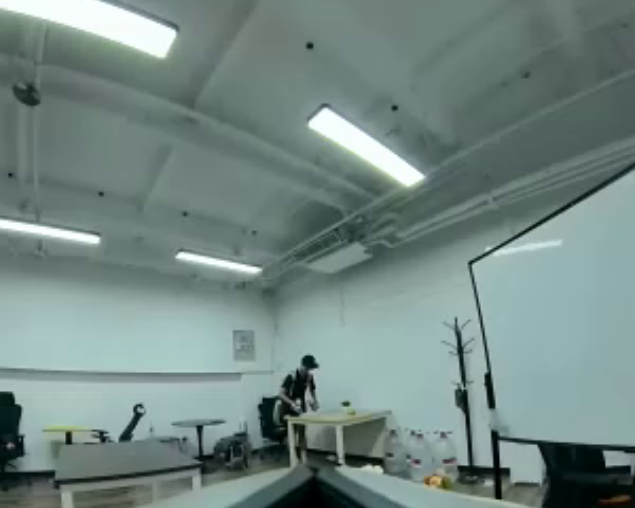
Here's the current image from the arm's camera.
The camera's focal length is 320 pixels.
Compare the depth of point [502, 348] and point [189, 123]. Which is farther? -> point [189, 123]
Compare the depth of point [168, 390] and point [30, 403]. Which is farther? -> point [168, 390]
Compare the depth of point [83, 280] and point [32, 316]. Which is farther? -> point [83, 280]
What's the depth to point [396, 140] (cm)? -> around 342 cm
